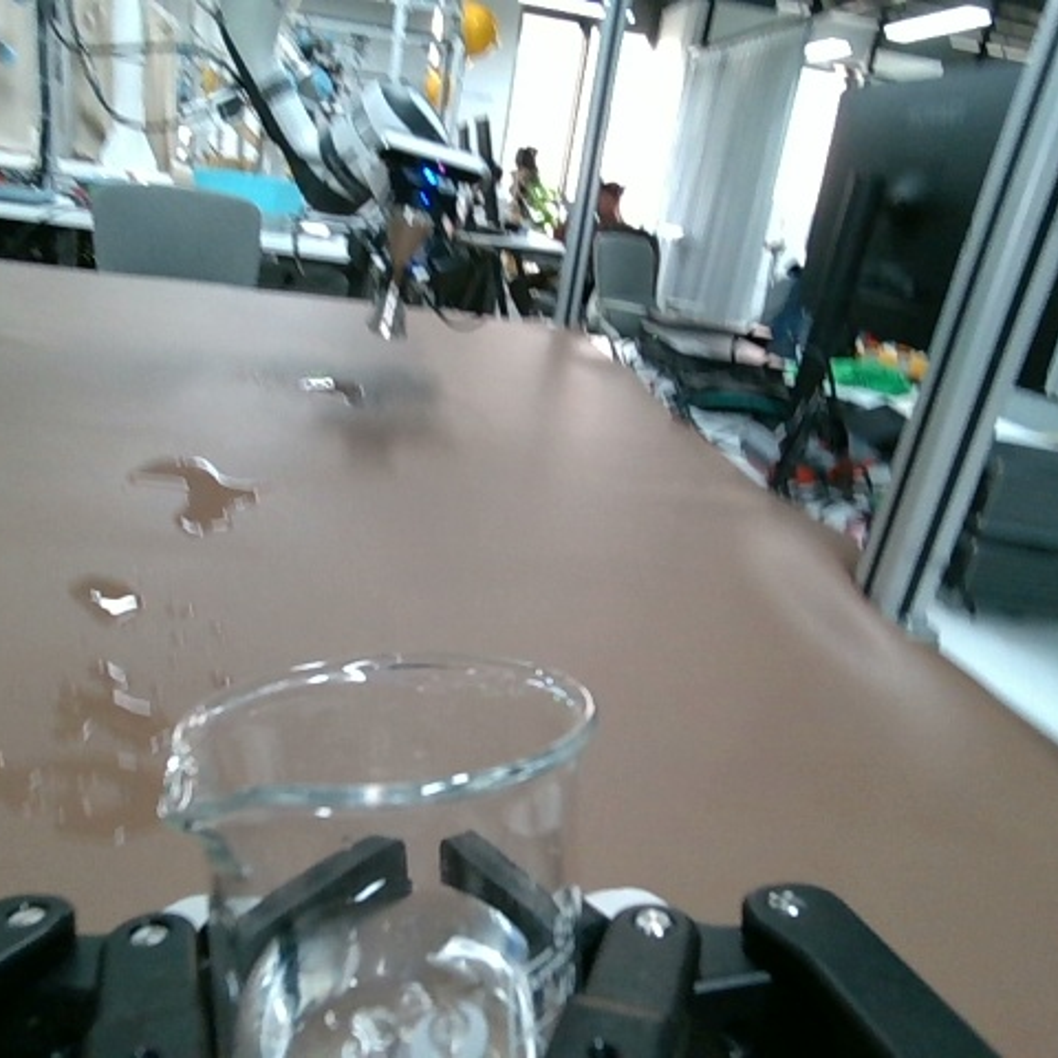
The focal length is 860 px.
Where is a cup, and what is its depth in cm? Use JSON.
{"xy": [378, 803], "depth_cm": 10.1}
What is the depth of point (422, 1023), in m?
0.093
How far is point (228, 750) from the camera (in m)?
0.127
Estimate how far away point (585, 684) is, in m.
0.480
